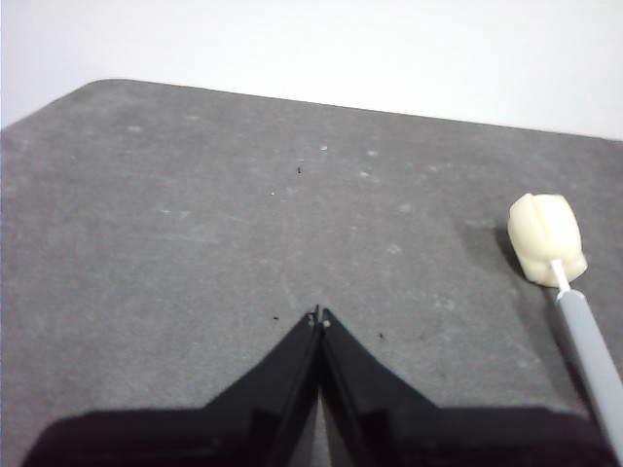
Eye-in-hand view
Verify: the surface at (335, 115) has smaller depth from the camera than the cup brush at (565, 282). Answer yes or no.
no

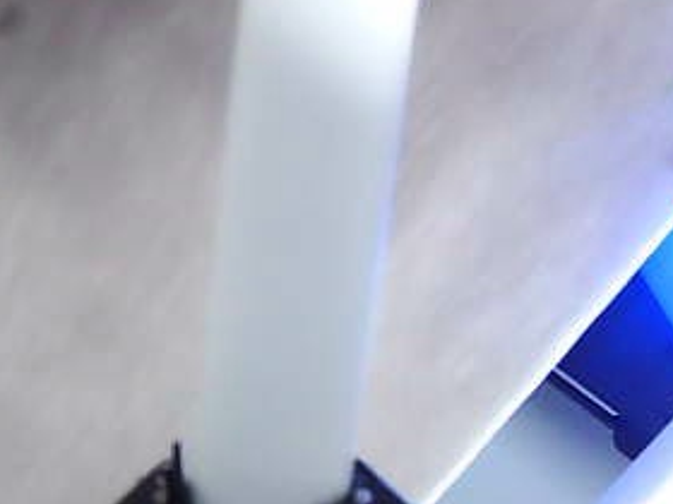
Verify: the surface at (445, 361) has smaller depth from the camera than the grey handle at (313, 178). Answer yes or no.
no

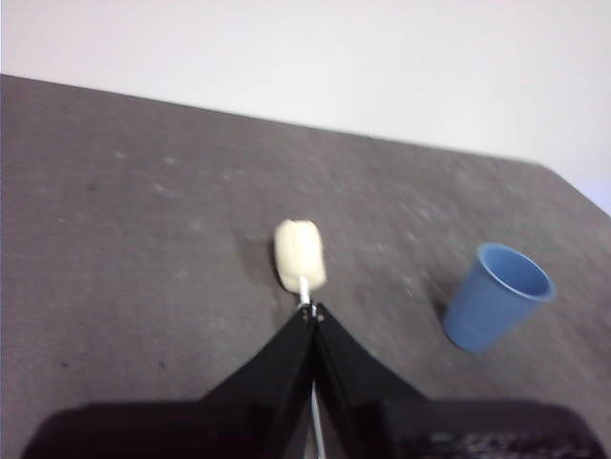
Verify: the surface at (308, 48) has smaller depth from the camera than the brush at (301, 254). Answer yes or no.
no

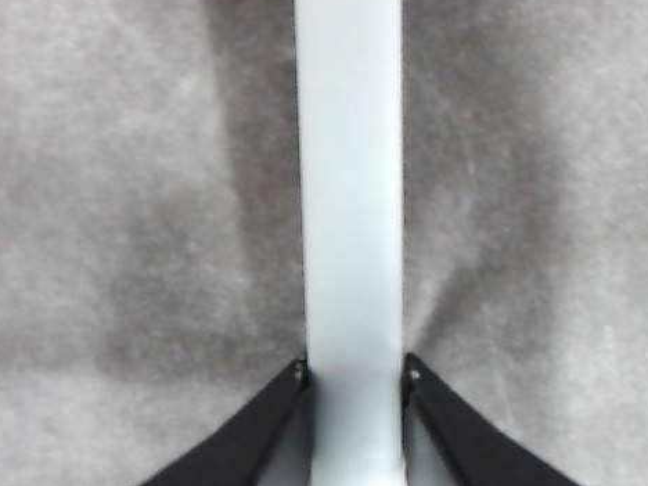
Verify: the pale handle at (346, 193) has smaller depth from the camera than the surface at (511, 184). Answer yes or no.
yes

